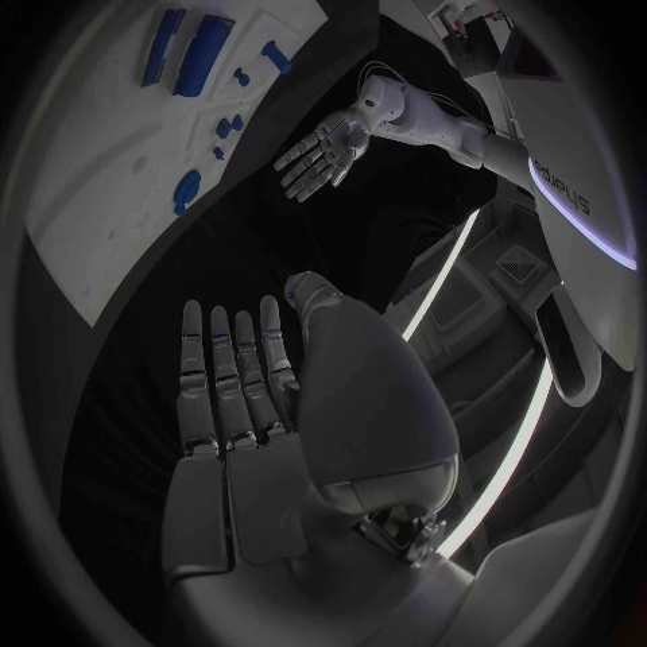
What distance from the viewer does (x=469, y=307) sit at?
7.108 feet

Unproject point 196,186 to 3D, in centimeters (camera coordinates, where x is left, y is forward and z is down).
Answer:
(22.1, 24.7, -19.7)

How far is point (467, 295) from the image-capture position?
2270 mm

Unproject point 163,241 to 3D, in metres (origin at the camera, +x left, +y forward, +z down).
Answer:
(0.351, 0.305, -0.147)

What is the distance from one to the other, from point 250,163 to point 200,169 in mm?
313

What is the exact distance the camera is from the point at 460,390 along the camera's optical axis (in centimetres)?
205.3

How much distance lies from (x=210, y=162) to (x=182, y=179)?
0.282 ft

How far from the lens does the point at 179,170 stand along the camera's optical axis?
19.0cm

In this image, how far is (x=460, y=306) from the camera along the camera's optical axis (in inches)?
90.23

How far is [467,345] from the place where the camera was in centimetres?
215.5

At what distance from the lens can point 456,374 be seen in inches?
85.11

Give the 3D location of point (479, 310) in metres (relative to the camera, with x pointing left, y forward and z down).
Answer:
(-2.411, 2.101, -0.148)

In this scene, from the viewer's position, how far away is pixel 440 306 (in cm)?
237.5

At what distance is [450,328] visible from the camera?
2.315 metres
